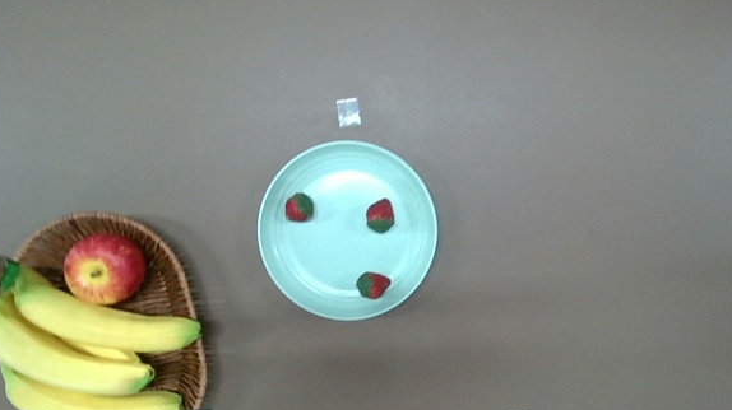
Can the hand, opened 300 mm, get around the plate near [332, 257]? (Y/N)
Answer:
Y
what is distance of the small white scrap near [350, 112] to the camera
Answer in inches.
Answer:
Approximately 21.9 in
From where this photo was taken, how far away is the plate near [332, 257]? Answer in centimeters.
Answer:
Approximately 56.4 cm
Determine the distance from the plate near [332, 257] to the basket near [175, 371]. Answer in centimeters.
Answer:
Approximately 22.7 cm
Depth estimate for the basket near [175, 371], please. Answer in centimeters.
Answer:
Approximately 57.1 cm
